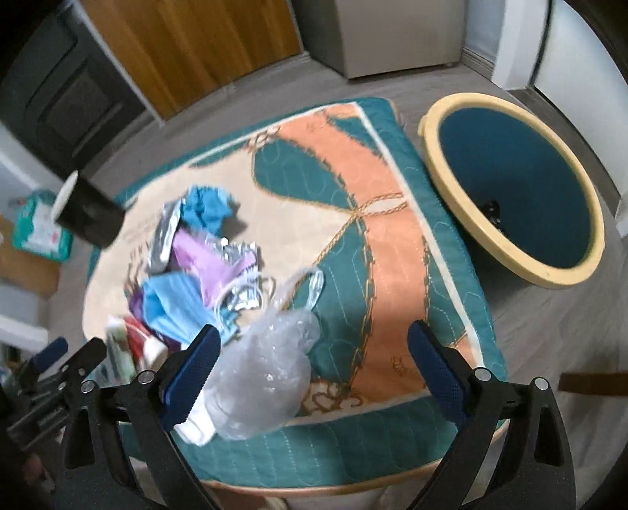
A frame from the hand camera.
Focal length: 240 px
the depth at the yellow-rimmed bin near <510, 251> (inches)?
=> 5.5 inches from the camera.
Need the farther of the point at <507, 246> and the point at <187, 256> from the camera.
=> The point at <187, 256>.
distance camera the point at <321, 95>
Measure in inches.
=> Roughly 25.7 inches from the viewpoint.
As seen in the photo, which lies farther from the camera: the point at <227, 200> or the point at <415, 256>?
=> The point at <227, 200> is the more distant one.
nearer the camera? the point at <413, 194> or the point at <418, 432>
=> Looks like the point at <418, 432>.
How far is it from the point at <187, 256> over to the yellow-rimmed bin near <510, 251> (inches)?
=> I'd say 10.9 inches.
